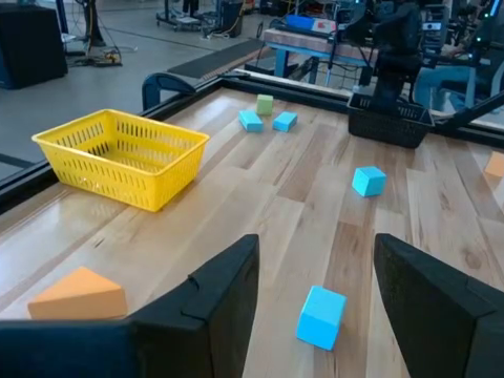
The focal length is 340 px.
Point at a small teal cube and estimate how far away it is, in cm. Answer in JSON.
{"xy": [322, 311], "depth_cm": 25.5}
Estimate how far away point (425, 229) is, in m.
0.418
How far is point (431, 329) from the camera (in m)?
0.074
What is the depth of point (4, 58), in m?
2.973
